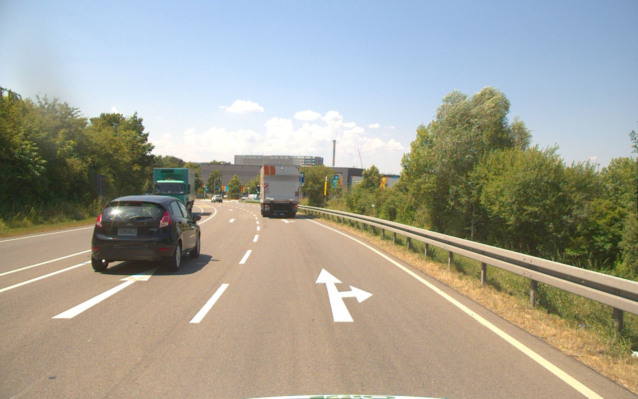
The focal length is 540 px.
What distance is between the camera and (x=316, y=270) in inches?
449

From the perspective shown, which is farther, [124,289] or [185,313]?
[124,289]

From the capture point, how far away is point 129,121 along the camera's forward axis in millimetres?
61064

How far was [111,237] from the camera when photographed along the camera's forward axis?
929 centimetres

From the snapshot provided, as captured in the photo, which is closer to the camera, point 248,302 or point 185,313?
point 185,313

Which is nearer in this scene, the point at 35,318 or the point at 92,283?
the point at 35,318

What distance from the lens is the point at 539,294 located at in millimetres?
7594

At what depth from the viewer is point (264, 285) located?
939 centimetres

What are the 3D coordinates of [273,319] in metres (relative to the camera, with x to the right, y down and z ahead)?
(-0.63, 1.48, 6.77)

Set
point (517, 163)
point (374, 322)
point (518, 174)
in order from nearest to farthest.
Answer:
point (374, 322)
point (518, 174)
point (517, 163)

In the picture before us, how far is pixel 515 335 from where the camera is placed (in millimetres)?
6149

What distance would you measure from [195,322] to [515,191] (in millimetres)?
25772

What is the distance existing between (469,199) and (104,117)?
46.0 meters

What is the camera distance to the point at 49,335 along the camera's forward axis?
5.85m

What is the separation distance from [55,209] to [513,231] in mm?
27191

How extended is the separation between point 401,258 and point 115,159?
138 feet

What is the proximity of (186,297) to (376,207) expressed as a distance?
58842 millimetres

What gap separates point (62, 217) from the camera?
2914cm

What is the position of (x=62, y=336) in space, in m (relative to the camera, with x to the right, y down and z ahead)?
(-2.81, 1.44, 5.76)

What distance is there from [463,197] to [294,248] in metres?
22.2

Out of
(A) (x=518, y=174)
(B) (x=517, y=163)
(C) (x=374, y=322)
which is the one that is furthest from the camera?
(B) (x=517, y=163)

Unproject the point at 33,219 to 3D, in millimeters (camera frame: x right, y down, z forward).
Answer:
(-13559, 1020, 25054)

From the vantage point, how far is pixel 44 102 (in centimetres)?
3968
